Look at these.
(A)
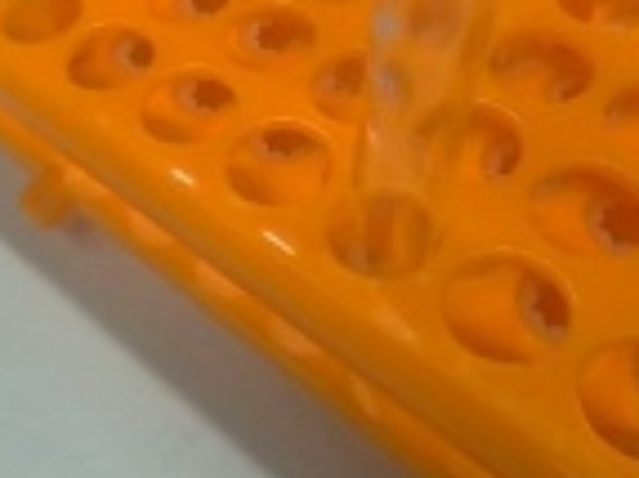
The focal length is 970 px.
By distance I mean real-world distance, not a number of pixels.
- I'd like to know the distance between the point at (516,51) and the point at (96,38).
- 0.081 m
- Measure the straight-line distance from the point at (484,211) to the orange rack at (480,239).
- 0.005 m
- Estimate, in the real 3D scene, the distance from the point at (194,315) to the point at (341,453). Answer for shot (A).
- 0.043 m
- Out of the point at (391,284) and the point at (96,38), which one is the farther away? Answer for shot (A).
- the point at (96,38)
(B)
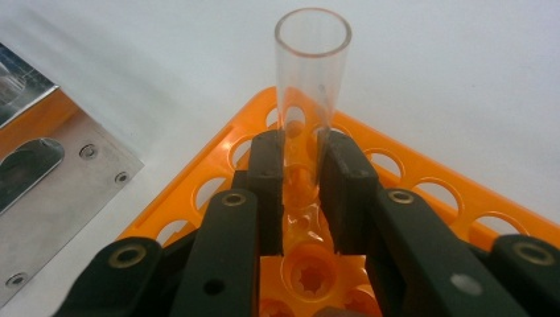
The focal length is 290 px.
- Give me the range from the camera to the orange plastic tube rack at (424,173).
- 0.109 m
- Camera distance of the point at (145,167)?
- 0.180 m
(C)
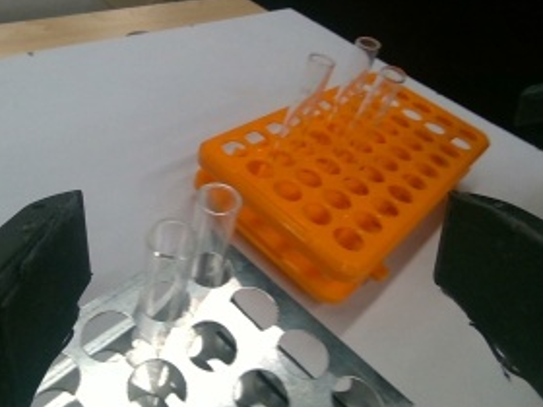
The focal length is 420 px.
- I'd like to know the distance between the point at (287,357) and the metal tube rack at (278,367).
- 0.005 m
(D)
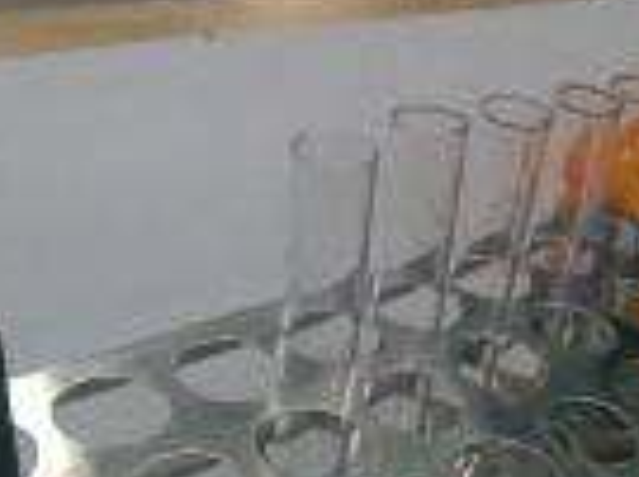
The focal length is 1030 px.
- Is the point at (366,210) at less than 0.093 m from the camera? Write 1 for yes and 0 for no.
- 0
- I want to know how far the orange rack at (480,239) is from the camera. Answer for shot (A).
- 0.157 m
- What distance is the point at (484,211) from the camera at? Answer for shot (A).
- 0.160 m
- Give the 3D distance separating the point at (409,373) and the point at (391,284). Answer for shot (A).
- 0.014 m
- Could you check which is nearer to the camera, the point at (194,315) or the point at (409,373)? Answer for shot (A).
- the point at (409,373)
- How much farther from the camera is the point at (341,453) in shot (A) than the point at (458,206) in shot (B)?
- 0.089 m
